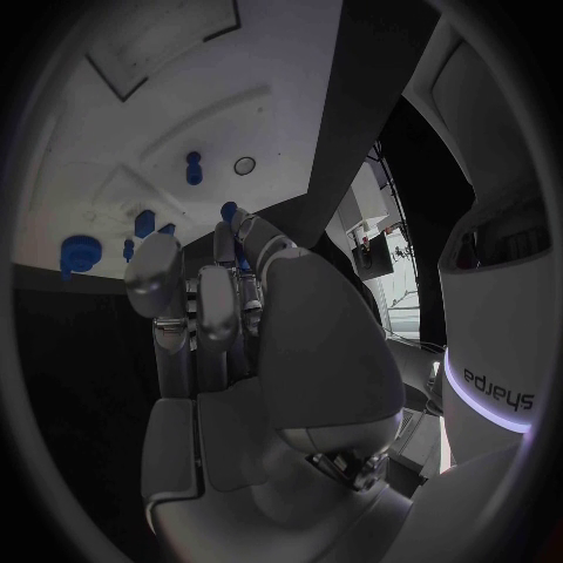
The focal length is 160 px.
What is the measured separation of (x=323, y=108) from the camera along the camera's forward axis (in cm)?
10.8

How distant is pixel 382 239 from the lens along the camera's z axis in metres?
1.432

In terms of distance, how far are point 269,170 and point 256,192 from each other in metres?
0.037

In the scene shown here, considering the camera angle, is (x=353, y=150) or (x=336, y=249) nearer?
(x=353, y=150)

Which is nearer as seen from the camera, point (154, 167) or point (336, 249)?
point (154, 167)

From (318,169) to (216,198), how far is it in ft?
0.472

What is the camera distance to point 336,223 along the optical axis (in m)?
1.611

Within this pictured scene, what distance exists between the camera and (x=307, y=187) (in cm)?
23.0

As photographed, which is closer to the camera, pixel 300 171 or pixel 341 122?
pixel 341 122

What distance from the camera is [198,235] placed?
0.781ft

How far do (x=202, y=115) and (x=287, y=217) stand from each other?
25.6 cm

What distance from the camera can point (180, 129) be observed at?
0.267 ft

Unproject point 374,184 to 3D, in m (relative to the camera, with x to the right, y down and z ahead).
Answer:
(1.135, -0.899, 1.508)

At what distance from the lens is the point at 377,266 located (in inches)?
61.16

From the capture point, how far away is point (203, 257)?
335 millimetres

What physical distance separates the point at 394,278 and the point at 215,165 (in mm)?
4148

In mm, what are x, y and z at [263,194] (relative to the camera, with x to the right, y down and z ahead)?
(-20, -96, 206)
